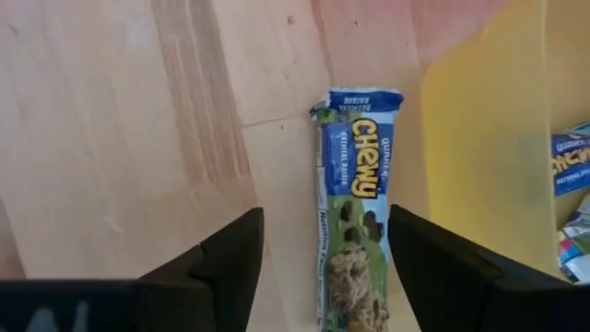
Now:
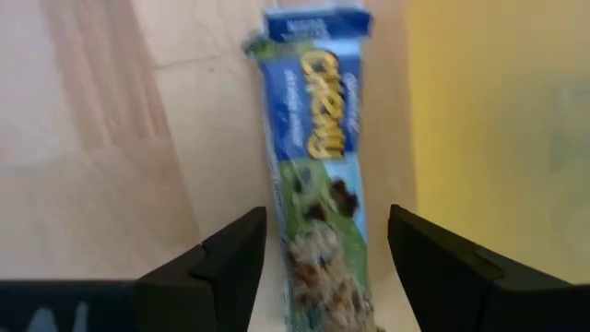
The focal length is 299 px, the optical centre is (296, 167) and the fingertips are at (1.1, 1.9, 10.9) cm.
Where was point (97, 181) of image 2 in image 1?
[197, 209]
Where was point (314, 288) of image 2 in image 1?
[346, 295]
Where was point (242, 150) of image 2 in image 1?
[301, 191]
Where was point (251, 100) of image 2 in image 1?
[310, 152]
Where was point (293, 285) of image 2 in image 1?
[330, 291]
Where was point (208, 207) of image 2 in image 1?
[276, 234]
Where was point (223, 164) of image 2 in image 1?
[286, 199]
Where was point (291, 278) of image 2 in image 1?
[328, 285]
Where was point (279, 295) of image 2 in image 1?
[313, 300]
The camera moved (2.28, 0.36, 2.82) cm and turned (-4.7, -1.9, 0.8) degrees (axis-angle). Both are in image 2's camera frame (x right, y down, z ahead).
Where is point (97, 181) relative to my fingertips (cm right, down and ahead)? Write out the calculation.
Match in image 1: (197, 209)
Lens distortion: small
With the camera's turn undone = (197, 209) rotated by (4.7, 1.9, -0.8) degrees = (209, 185)
Parallax in x = 209 - 97 = 112 px
Pixels from centre = 209 - 296 = -87 px
Depth = (focal length × move right - pixels from centre × move ahead) / parallax = (299 × 2.28 - (-87) × 2.82) / 112 = (681.72 - (-245.34)) / 112 = 927.06 / 112 = 8.3 cm
Right of the camera = (x - centre x) × depth / focal length = (97 - 296) × 8.3 / 299 = -5.5 cm
Down from the camera = (y - centre y) × depth / focal length = (181 - 167) × 8.3 / 299 = 0.4 cm
Offset = (right, down, depth) - fingertips = (-5.5, 0.4, 8.3) - (1.1, 1.9, 10.9) = (-6.6, -1.5, -2.6) cm
Is that point where the fingertips would close? no
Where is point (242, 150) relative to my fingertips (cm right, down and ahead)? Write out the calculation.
Match in image 1: (301, 191)
Lens distortion: small
With the camera's turn undone = (301, 191) rotated by (4.7, 1.9, -0.8) degrees = (311, 166)
Parallax in x = 311 - 242 = 69 px
Pixels from centre = 311 - 296 = 15 px
Depth = (focal length × move right - pixels from centre × move ahead) / parallax = (299 × 2.28 - 15 × 2.82) / 69 = (681.72 - 42.3) / 69 = 639.42 / 69 = 9.3 cm
Right of the camera = (x - centre x) × depth / focal length = (242 - 296) × 9.3 / 299 = -1.7 cm
Down from the camera = (y - centre y) × depth / focal length = (150 - 167) × 9.3 / 299 = -0.5 cm
Offset = (right, down, depth) - fingertips = (-1.7, -0.5, 9.3) - (1.1, 1.9, 10.9) = (-2.8, -2.4, -1.6) cm
Is that point where the fingertips would close? no
